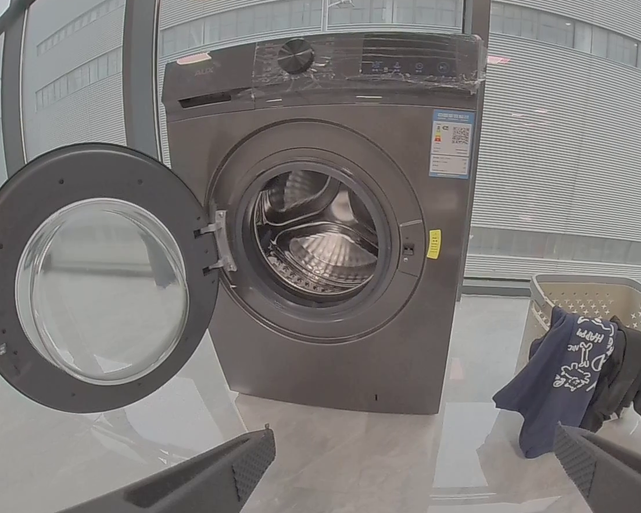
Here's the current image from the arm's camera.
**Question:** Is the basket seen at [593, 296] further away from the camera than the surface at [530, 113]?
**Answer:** Nope

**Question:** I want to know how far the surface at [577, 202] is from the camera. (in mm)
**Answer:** 1037 mm

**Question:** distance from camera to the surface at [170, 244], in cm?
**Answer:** 55.0 cm

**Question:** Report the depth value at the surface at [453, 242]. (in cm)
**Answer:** 50.2 cm

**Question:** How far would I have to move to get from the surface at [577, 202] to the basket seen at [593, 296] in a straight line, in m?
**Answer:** 0.683 m

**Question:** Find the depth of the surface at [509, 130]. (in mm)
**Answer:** 1041 mm

